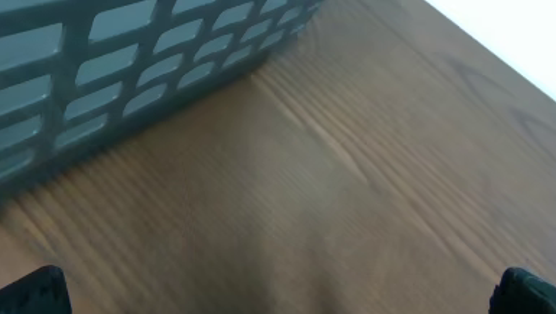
Camera-to-point at (179, 279) range? In metres, please.
Answer:
Approximately 0.238 m
From the camera's point of view, is the point at (522, 86) or the point at (530, 239) farther away?
Answer:
The point at (522, 86)
what's the real distance the point at (526, 209) to the point at (191, 12)
In metres, please.
Answer:
Approximately 0.346 m
Which is the more faraway one, the point at (191, 12) or the point at (257, 177)?
Answer:
The point at (257, 177)
How far from the camera would you say the point at (526, 209) is? In metres, please.
Answer:
Approximately 0.403 m
How far away does the point at (481, 93) sit from the point where this was shot? In metres, please.
Answer:
Approximately 0.495 m
